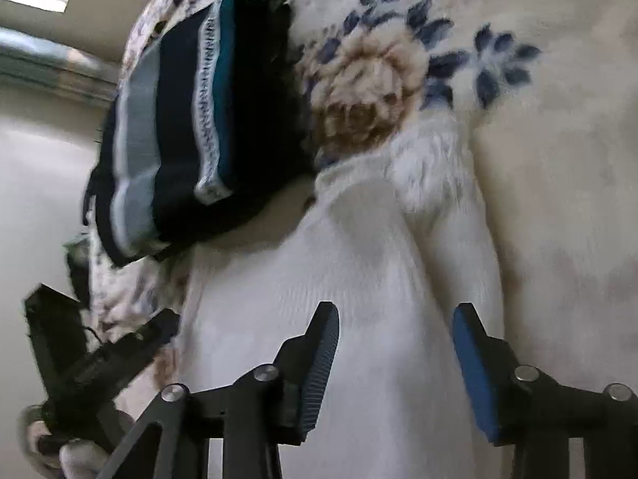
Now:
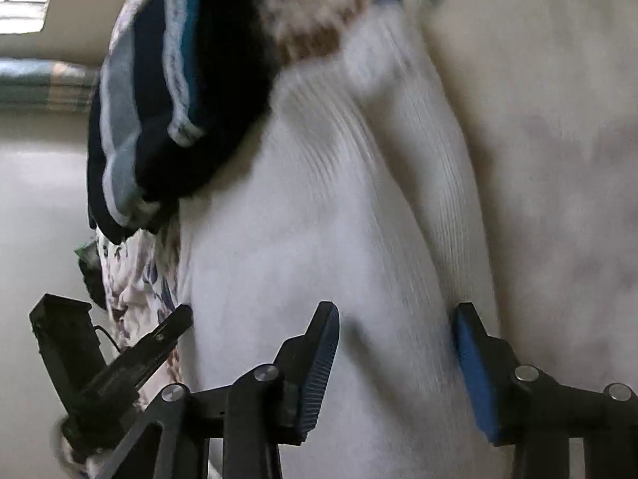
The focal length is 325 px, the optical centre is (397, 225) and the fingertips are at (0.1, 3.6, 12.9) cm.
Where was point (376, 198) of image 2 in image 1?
[419, 317]
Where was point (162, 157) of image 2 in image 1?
[183, 208]
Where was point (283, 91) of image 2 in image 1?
[332, 190]
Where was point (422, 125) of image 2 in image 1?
[463, 249]
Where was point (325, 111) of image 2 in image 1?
[375, 222]
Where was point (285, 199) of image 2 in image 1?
[320, 291]
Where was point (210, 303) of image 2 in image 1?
[223, 358]
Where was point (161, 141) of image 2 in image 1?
[184, 192]
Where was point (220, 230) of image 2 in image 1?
[239, 293]
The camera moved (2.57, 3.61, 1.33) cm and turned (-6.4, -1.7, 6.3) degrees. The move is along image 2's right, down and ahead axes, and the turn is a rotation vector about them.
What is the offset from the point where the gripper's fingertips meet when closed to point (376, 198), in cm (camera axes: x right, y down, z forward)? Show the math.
Same point in image 1: (419, 317)
Lens distortion: small
With the camera's turn undone = (419, 317) rotated by (6.4, 1.7, -6.3) degrees = (436, 276)
Disparity in y = 276 − 198 = 78 px
Pixels from centre = 276 − 225 = 51 px
Depth = (focal length × move down − pixels from centre × move ahead) ÷ disparity = (325 × 3.61 − 51 × 1.33) ÷ 78 = (1173.25 − 67.83) ÷ 78 = 1105.42 ÷ 78 = 14.2 cm
Right of the camera = (x − centre x) × depth ÷ focal length = (376 − 397) × 14.2 ÷ 325 = -0.9 cm
Down from the camera = (y − centre y) × depth ÷ focal length = (198 − 225) × 14.2 ÷ 325 = -1.2 cm
Offset = (right, down, depth) − fingertips = (-0.9, -1.2, 14.2) − (0.1, 3.6, 12.9) = (-1.0, -4.8, 1.3) cm
Would the fingertips close on that exact spot? no
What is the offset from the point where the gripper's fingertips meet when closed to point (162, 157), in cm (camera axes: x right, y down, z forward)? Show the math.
Same point in image 1: (183, 208)
Lens distortion: too large to triangulate
Depth ≈ 22.1 cm
Right of the camera ≈ -20.1 cm
Down from the camera ≈ -5.9 cm
Offset = (right, down, depth) − fingertips = (-20.1, -5.9, 22.1) − (0.1, 3.6, 12.9) = (-20.2, -9.5, 9.2) cm
Would the fingertips close on that exact spot? no
